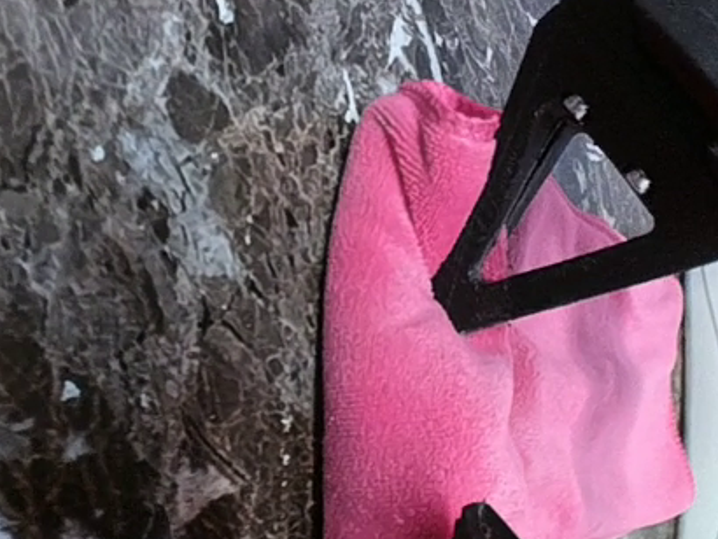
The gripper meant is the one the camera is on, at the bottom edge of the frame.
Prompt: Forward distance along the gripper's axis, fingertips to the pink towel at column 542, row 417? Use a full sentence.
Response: Along the gripper's pointing direction, the pink towel at column 542, row 417 lies ahead of the fingertips by 0.076 meters.

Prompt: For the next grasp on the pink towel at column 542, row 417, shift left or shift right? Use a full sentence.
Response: Relative to the end effector, the pink towel at column 542, row 417 falls on the right.

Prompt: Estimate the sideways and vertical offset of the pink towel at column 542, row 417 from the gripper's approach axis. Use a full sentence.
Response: To center the pink towel at column 542, row 417 on the tool axis, the gripper moves 0.075 meters to the right and 0.047 meters down.

